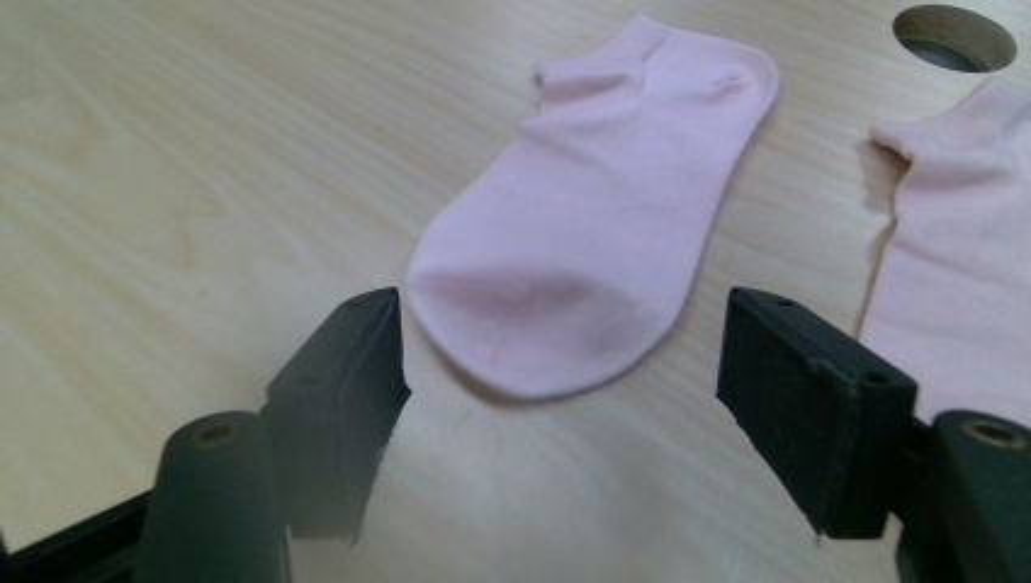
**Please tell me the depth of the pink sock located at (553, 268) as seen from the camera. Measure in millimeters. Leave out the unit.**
177

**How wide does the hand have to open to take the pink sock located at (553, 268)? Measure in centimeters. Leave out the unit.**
8.3

